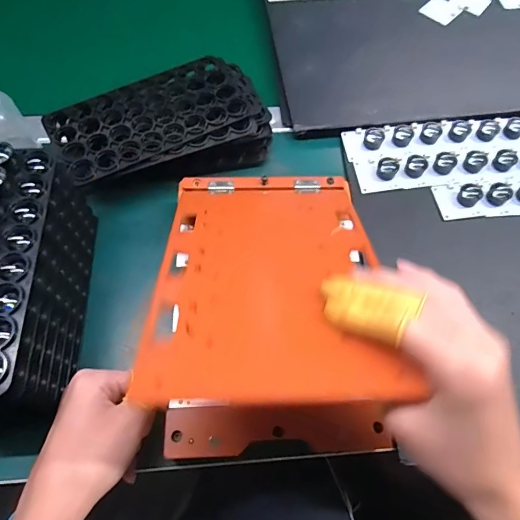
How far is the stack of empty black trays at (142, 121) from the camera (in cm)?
43.2
